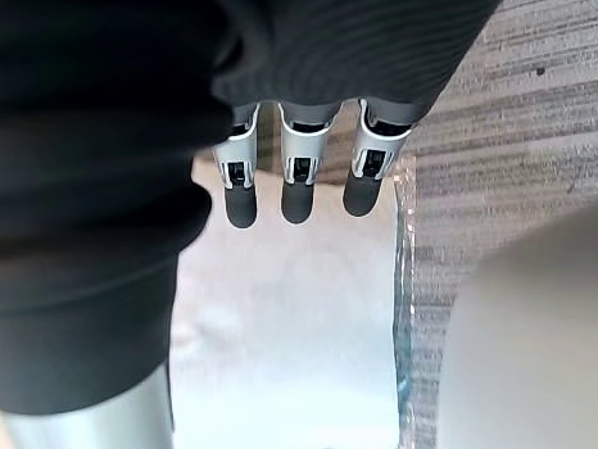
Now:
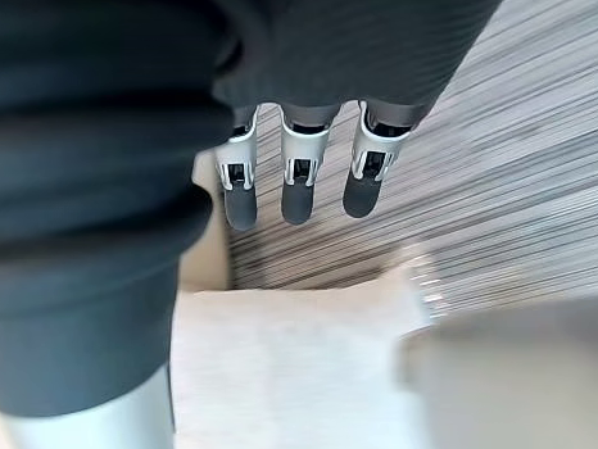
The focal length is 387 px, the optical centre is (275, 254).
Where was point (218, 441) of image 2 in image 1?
[206, 269]
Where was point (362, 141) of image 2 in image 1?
on the gripper
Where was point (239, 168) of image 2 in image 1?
on the gripper
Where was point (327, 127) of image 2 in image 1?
on the gripper
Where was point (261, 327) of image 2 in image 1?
hidden
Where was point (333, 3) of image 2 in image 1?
on the gripper
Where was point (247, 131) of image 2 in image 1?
on the gripper
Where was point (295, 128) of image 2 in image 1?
on the gripper
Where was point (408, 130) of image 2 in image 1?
on the gripper
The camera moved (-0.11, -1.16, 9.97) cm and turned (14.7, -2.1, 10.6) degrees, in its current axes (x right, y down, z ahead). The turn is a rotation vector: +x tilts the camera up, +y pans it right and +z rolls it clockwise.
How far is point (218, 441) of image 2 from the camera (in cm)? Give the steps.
Same point in image 1: (206, 269)
Lens distortion: small
Corrected for the turn = (206, 269) rotated by (-14.7, 2.1, -10.6) degrees = (231, 383)
Disparity in y = 383 − 441 = -58 px
Pixels from centre = 383 − 254 = 129 px
Depth = (focal length × move down − pixels from centre × move ahead) / disparity = (387 × (-1.16) − 129 × 9.97) / (-58) = (-448.92 − 1286.13) / (-58) = -1735.05 / (-58) = 29.9 cm
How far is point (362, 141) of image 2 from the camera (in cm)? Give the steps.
Same point in image 1: it moves with the camera, so can't triangulate
Estimated depth ≈ 13.8 cm
